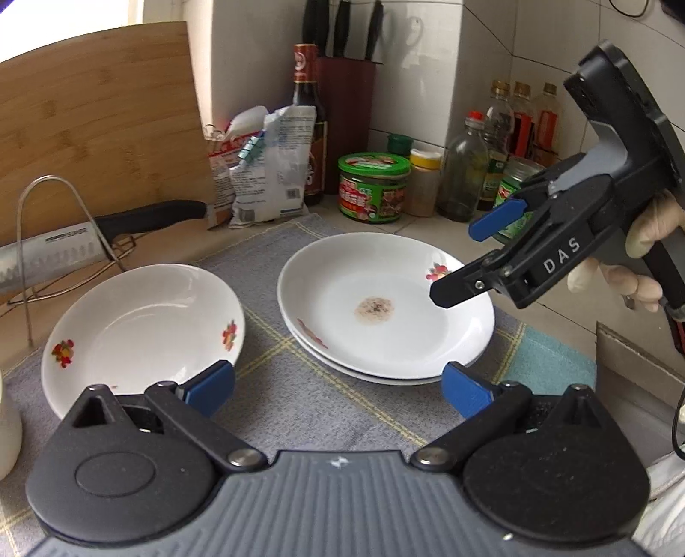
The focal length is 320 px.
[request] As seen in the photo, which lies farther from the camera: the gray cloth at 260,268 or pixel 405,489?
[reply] the gray cloth at 260,268
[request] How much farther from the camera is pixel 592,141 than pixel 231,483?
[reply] 19.7 in
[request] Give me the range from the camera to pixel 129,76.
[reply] 9.2 in
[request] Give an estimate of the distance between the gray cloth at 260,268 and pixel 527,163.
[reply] 15.1 in
